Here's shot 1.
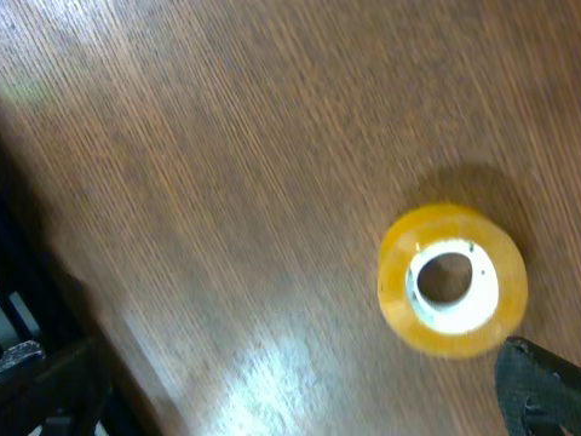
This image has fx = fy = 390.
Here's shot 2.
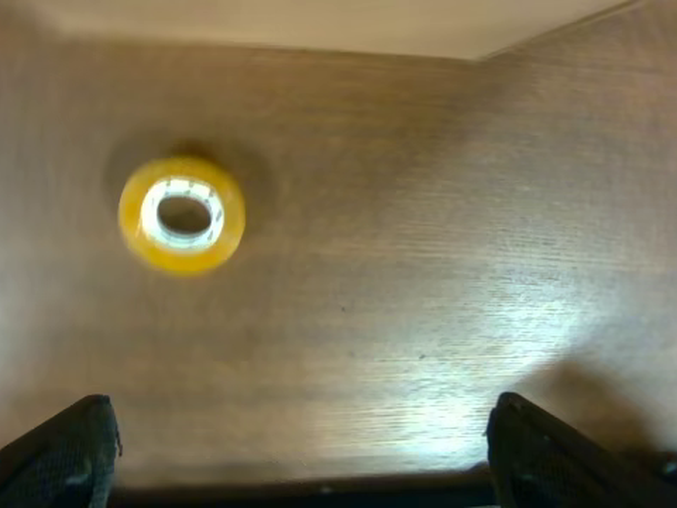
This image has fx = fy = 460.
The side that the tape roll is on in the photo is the left.
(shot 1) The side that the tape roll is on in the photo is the right.
